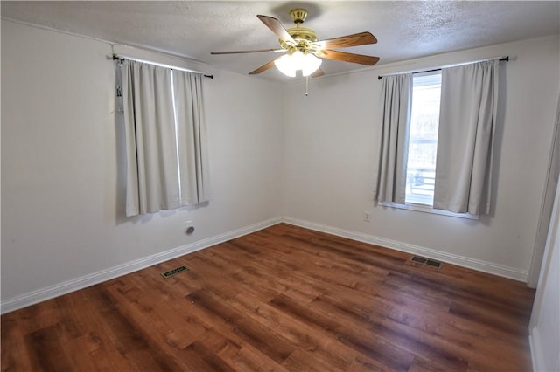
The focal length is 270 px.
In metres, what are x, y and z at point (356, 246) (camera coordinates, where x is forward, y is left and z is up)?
(3.73, -1.04, -0.83)

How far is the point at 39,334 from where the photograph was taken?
2.04m

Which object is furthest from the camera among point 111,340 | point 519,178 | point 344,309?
point 519,178

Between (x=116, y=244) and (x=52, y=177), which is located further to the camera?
(x=116, y=244)

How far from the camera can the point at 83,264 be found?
2686 millimetres

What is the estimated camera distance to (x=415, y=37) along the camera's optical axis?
2.57 meters

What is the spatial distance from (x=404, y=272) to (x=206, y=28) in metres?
3.12

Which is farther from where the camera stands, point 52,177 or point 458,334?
point 52,177

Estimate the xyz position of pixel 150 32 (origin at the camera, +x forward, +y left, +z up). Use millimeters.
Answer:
(2459, 1168, 1380)

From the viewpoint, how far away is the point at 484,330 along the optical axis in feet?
6.83

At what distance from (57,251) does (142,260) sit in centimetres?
80

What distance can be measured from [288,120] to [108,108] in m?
2.63

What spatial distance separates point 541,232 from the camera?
255 cm

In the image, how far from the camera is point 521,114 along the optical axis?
8.87 ft

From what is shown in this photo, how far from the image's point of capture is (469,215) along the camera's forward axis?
3068 mm

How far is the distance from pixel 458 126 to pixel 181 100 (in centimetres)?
313

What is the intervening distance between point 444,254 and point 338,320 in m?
1.86

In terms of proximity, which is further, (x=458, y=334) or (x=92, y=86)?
(x=92, y=86)

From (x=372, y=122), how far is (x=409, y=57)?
0.86 m

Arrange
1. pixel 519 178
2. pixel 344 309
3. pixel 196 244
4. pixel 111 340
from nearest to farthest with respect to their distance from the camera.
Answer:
pixel 111 340 < pixel 344 309 < pixel 519 178 < pixel 196 244

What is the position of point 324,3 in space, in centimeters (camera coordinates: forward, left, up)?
(193, -31, 129)

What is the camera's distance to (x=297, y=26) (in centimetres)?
208

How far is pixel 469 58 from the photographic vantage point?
2896 mm
